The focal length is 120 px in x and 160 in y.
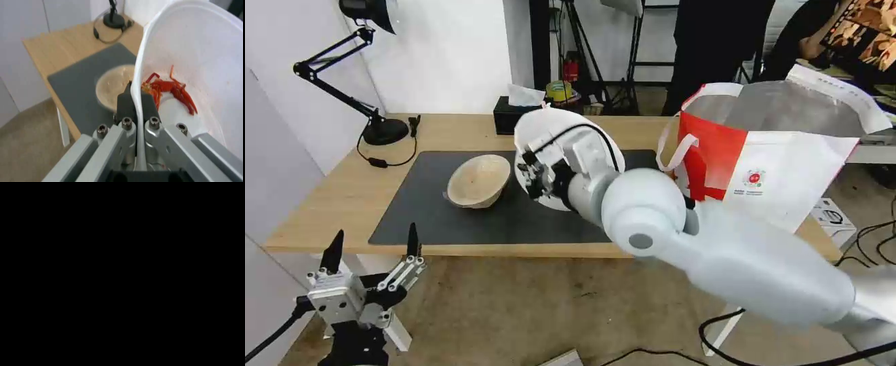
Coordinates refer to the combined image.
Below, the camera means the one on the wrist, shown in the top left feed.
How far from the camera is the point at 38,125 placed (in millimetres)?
1078

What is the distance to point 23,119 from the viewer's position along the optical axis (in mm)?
1089

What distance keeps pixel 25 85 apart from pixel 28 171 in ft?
1.675

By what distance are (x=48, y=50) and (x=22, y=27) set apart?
499 millimetres

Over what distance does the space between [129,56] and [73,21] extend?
30.89 inches

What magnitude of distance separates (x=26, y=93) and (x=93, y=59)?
34.08 inches

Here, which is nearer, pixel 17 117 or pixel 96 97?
pixel 96 97

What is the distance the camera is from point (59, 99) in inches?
16.62

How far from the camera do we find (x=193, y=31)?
0.645ft

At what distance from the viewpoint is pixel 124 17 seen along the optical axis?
90.4 cm

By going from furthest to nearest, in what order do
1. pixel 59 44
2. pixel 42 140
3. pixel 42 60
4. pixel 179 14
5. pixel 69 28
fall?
1. pixel 42 140
2. pixel 69 28
3. pixel 59 44
4. pixel 42 60
5. pixel 179 14

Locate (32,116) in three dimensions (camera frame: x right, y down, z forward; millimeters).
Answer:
(-817, 176, 1110)

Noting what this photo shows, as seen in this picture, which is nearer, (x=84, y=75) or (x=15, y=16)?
(x=84, y=75)

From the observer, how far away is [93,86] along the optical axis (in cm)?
47.9

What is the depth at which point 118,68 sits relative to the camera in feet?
1.484

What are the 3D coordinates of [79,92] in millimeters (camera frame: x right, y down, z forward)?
(-156, 4, 452)

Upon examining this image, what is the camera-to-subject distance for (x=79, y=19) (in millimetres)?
1163

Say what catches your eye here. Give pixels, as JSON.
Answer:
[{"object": "white bowl", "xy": [202, 63]}]
